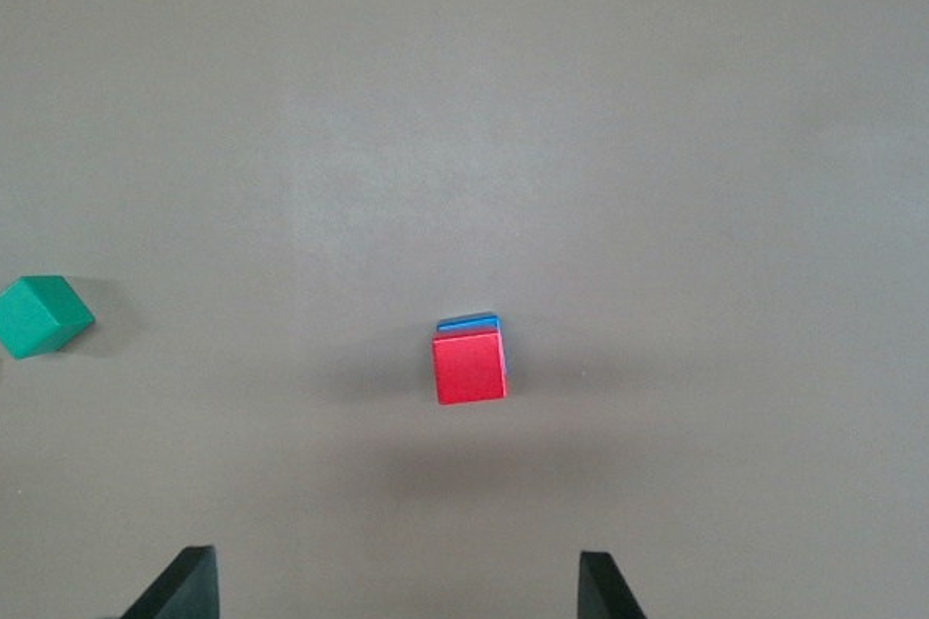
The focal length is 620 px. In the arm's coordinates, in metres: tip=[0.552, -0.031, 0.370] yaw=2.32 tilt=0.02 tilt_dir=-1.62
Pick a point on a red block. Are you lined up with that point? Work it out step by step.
Red block: at (469, 373)
Spot straight below the gripper: (431, 384)
Offset right in the picture ≈ 0.027 m
Offset up in the picture ≈ 0.007 m
Picture right, in the arm's axes = (cos(yaw), sin(yaw)) = (cos(2.32), sin(2.32)) = (-0.681, 0.732)
Picture up, in the arm's axes = (-sin(yaw), cos(yaw)) = (-0.732, -0.681)
Move = offset right · picture right + offset up · picture up = 0.027 · (-0.681, 0.732) + 0.007 · (-0.732, -0.681) = (-0.024, 0.015) m
Goal = tip + move = (0.552, -0.031) + (-0.024, 0.015) = (0.528, -0.016) m
Distance to move = √((-0.024)² + 0.015²) = 0.028 m
Lined up (within 0.02 m)? 0.028 ≥ 0.02, so no
